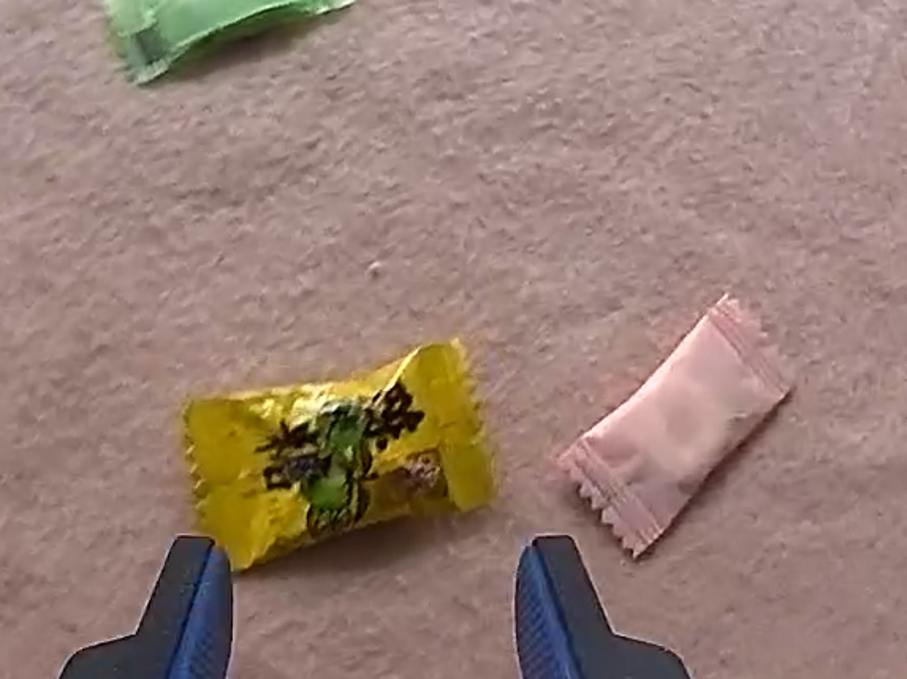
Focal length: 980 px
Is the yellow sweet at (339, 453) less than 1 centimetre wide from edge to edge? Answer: No.
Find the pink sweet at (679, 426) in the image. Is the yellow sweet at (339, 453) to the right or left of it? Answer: Left.
